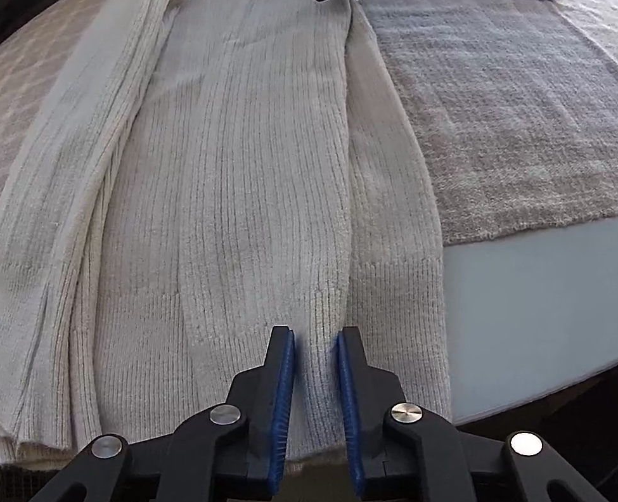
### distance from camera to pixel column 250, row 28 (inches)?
10 inches

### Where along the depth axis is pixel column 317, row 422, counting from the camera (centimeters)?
12 centimeters

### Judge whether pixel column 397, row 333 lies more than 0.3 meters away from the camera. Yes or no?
no

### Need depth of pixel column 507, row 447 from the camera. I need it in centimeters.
6 centimeters

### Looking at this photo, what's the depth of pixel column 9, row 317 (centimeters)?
14 centimeters

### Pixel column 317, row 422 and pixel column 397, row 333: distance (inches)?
2 inches

